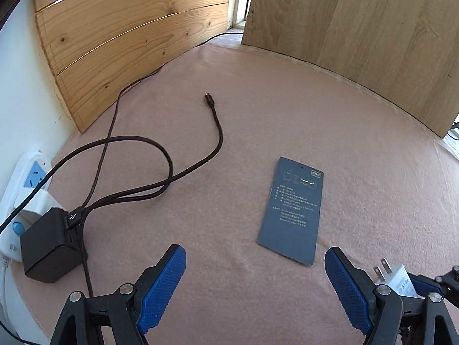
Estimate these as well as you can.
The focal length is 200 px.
Question: With fingers that open to 9.7 centimeters, is the dark rectangular card narrow enough for the gripper to close around it?
Answer: Yep

Question: To bring the dark rectangular card to the white plug-in charger block at (396, 277), should the robot move it toward the left or the right side of the image?
Answer: Right

